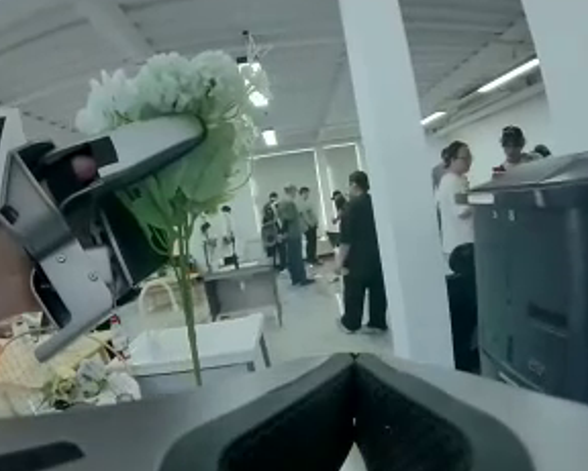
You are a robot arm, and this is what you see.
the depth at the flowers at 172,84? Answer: 17.8 centimeters
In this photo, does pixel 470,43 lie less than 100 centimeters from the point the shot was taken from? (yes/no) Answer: No
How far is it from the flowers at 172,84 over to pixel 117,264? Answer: 13.0 centimeters
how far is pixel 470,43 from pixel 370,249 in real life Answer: 272.0 centimeters
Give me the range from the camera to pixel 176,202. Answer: 22.0 centimeters
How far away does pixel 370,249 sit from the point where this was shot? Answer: 273.3 centimeters
